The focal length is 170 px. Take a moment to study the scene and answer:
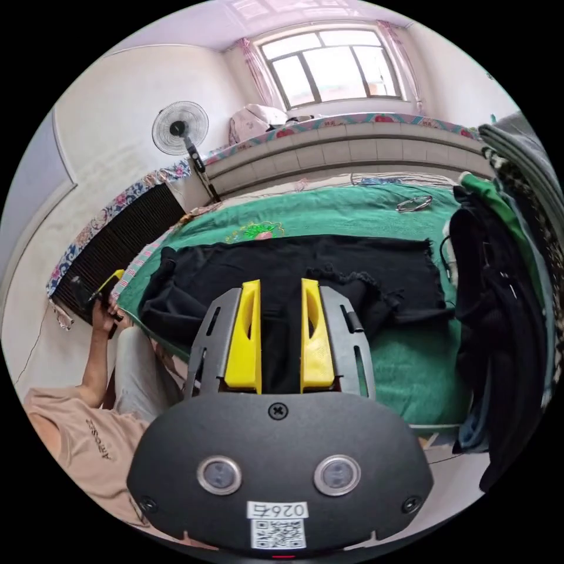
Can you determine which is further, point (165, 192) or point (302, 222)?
point (165, 192)

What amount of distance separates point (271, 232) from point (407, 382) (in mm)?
612

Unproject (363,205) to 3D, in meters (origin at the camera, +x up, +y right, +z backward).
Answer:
(0.310, 0.305, -0.558)

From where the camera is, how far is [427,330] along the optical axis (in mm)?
236

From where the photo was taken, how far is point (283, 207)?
719mm

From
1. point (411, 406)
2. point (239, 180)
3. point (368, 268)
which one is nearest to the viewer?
point (411, 406)

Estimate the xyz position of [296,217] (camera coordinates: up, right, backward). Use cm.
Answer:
(27.3, 4.7, -63.2)

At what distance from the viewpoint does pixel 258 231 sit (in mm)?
660

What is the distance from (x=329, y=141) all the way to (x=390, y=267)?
1469 millimetres

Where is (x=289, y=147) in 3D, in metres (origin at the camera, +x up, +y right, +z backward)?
(1.318, 0.050, -1.256)

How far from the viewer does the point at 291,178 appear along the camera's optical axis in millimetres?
1519

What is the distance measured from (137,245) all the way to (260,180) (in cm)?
140.7

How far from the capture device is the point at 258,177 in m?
1.590

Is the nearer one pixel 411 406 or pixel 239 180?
pixel 411 406

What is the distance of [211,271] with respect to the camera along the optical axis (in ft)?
1.889

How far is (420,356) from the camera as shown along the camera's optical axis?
21.7cm

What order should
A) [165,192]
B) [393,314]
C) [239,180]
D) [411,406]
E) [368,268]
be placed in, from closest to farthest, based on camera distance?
1. [411,406]
2. [393,314]
3. [368,268]
4. [165,192]
5. [239,180]

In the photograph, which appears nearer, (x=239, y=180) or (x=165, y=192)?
(x=165, y=192)

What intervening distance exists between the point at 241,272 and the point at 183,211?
1517mm

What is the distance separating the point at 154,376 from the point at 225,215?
88.0 cm

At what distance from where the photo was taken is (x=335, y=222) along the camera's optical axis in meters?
0.535

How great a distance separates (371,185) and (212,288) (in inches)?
32.02

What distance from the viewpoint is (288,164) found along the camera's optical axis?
4.627 ft
